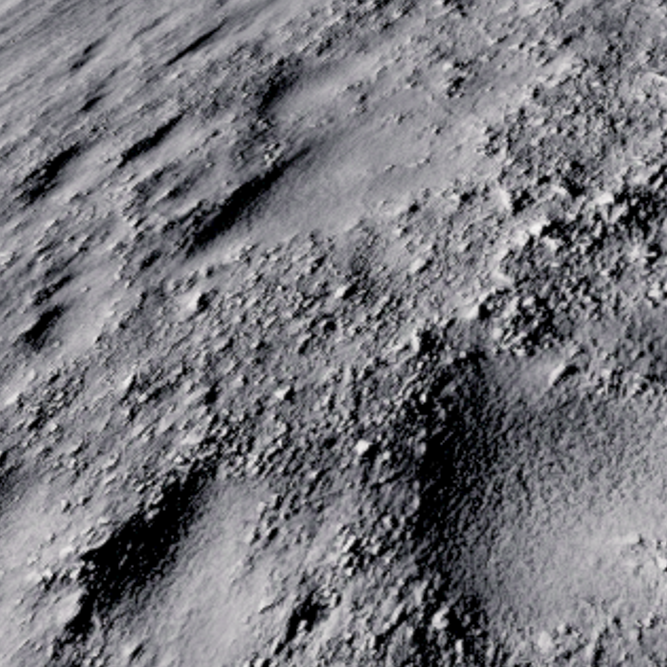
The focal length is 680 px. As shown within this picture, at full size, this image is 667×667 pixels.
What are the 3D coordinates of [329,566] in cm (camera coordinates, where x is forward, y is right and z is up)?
(204, -1, -73)

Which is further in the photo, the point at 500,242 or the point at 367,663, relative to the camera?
the point at 500,242

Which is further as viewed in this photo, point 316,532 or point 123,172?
point 123,172

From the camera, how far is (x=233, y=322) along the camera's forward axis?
3249 millimetres

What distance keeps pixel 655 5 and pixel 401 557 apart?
3750 mm

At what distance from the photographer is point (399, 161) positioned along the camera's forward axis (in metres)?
3.85

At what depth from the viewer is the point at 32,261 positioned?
15.6ft

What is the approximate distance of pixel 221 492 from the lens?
8.02 ft

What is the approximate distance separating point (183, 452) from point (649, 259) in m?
1.94

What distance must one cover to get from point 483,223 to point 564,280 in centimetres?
60

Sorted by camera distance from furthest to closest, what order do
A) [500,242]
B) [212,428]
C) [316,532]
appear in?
1. [500,242]
2. [212,428]
3. [316,532]

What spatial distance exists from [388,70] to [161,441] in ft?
10.8

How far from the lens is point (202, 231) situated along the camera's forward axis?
411cm

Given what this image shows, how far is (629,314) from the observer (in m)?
2.38

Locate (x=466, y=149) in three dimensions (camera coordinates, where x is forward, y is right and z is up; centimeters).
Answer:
(367, 71, 95)

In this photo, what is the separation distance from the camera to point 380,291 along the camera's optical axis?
9.88 feet

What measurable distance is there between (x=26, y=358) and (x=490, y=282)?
2536 millimetres

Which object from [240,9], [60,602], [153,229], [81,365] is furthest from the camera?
[240,9]

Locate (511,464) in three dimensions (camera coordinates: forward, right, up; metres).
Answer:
(2.08, 0.56, -0.42)

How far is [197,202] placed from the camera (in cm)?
445

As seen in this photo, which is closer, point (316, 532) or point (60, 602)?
point (316, 532)

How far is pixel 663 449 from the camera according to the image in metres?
1.93

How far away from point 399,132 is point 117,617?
307cm
